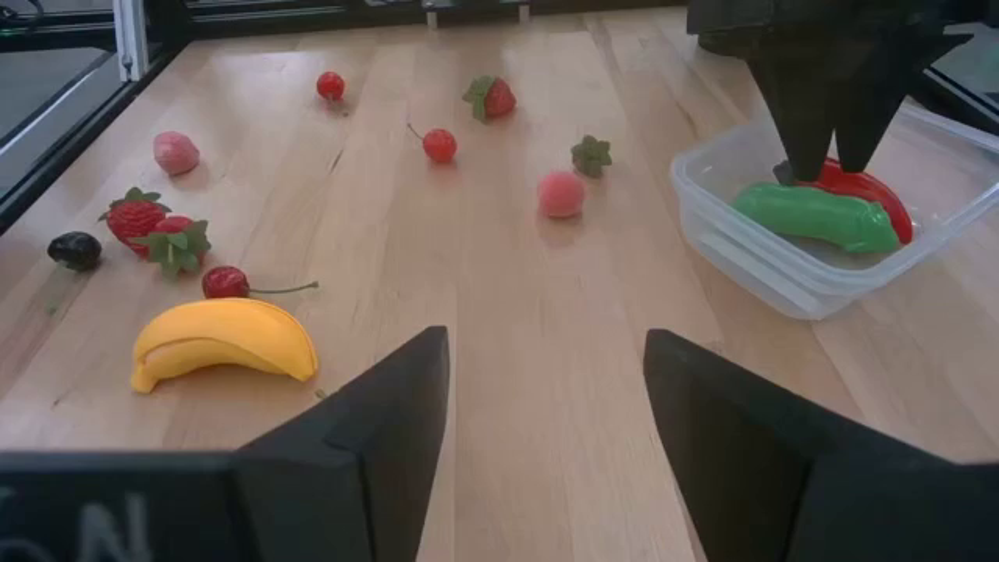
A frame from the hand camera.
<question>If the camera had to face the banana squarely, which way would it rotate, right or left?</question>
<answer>Left</answer>
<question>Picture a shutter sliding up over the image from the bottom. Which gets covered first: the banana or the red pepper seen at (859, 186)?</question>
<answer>The banana</answer>
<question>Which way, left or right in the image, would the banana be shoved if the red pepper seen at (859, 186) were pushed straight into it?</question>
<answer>Left</answer>
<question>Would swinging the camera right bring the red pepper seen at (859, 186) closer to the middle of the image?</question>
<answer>Yes</answer>
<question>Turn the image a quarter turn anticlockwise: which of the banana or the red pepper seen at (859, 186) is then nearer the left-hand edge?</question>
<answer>The red pepper</answer>
